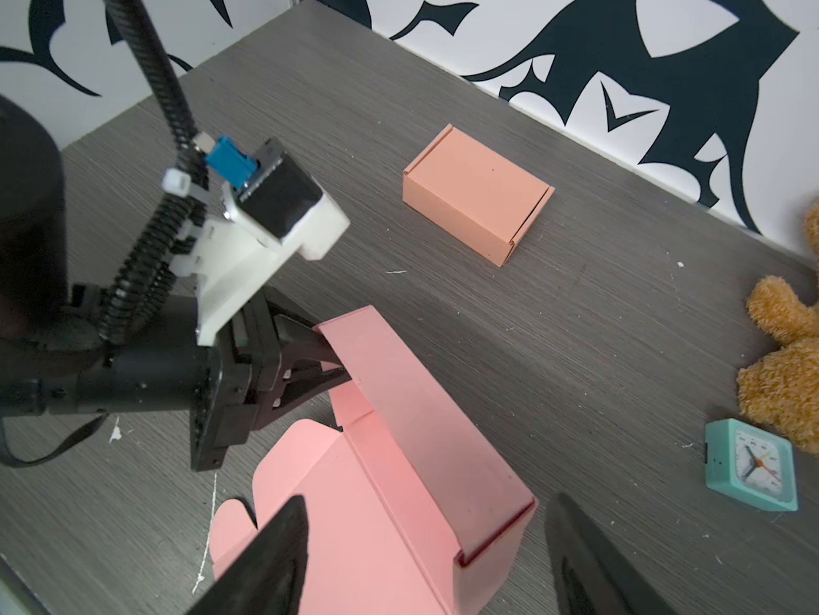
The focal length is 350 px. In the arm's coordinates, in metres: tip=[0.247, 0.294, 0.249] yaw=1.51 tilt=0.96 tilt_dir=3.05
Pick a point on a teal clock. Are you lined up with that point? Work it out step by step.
Teal clock: at (748, 458)
Spot straight below the gripper: (415, 510)
Gap right in the picture ≈ 0.303 m
Gap up in the picture ≈ 0.037 m
Picture right, in the arm's axes = (cos(yaw), sin(yaw)) = (cos(1.51), sin(1.51)) = (0.061, 0.998)
Picture up, in the arm's axes = (-sin(yaw), cos(yaw)) = (-0.998, 0.061)
Move = gap right × picture right + gap up × picture up = 0.303 × (0.061, 0.998) + 0.037 × (-0.998, 0.061) = (-0.018, 0.305) m
Goal = tip + move = (0.247, 0.294) + (-0.018, 0.305) = (0.229, 0.599) m
Distance to move = √((-0.018)² + 0.305²) = 0.306 m
Lined up (within 0.02 m)? 0.306 ≥ 0.02, so no
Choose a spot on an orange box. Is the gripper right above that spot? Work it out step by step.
Orange box: at (469, 189)
Spot straight below the gripper: (415, 510)
Gap right in the picture ≈ 0.055 m
Gap up in the picture ≈ 0.307 m
Picture right, in the arm's axes = (cos(yaw), sin(yaw)) = (cos(1.51), sin(1.51)) = (0.061, 0.998)
Picture up, in the arm's axes = (-sin(yaw), cos(yaw)) = (-0.998, 0.061)
Move = gap right × picture right + gap up × picture up = 0.055 × (0.061, 0.998) + 0.307 × (-0.998, 0.061) = (-0.303, 0.074) m
Goal = tip + move = (0.247, 0.294) + (-0.303, 0.074) = (-0.056, 0.368) m
Distance to move = √((-0.303)² + 0.074²) = 0.312 m
Lined up (within 0.02 m)? 0.312 ≥ 0.02, so no
